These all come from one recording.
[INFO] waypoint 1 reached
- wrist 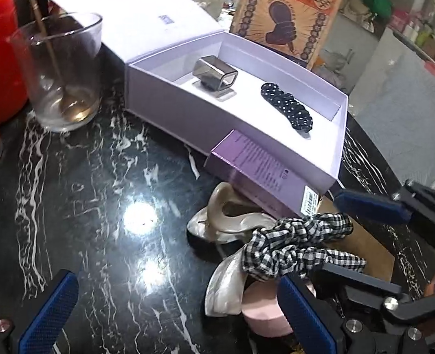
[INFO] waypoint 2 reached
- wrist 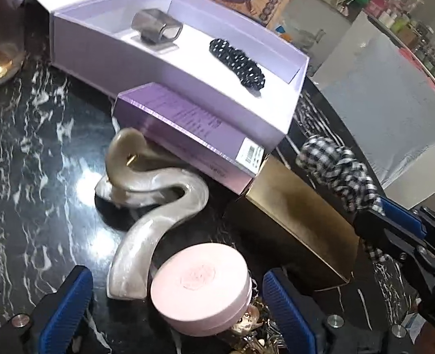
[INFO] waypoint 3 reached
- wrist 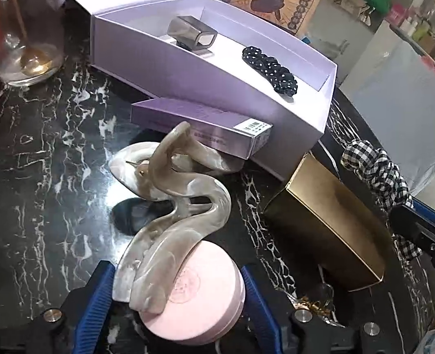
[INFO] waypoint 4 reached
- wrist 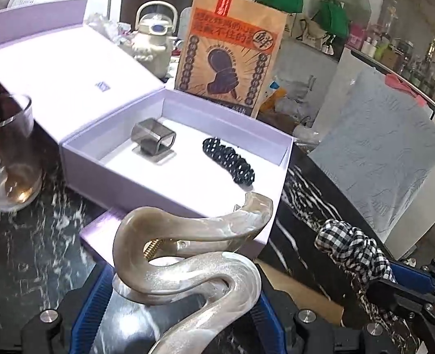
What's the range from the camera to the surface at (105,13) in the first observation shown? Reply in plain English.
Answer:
Relative to the camera, the surface at (105,13) in the first observation shown sits at a depth of 228 millimeters.
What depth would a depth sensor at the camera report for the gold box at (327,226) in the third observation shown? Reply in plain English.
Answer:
The z-distance from the camera to the gold box at (327,226) in the third observation shown is 146 millimeters.
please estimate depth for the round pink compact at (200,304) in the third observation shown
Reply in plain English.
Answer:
In camera coordinates, the round pink compact at (200,304) in the third observation shown has a depth of 92 millimeters.
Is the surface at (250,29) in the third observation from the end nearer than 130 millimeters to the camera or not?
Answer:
No
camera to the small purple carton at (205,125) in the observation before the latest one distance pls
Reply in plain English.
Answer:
Relative to the camera, the small purple carton at (205,125) in the observation before the latest one sits at a depth of 143 millimeters.
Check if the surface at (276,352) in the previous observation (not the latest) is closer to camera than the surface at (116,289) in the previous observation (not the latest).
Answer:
Yes
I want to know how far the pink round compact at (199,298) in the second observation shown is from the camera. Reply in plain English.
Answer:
The pink round compact at (199,298) in the second observation shown lies at roughly 102 millimeters from the camera.
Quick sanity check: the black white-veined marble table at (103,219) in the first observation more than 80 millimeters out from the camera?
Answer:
Yes
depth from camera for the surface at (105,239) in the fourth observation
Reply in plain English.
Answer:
The distance between the camera and the surface at (105,239) in the fourth observation comes out to 201 millimeters.
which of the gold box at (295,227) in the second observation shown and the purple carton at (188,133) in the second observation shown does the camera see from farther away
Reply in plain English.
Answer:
Of the two, the gold box at (295,227) in the second observation shown and the purple carton at (188,133) in the second observation shown, the farther is the gold box.
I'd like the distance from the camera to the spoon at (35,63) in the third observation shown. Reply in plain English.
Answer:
The spoon at (35,63) in the third observation shown appears at a camera distance of 165 millimeters.
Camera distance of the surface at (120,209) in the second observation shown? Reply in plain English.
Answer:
The distance between the camera and the surface at (120,209) in the second observation shown comes out to 148 millimeters.
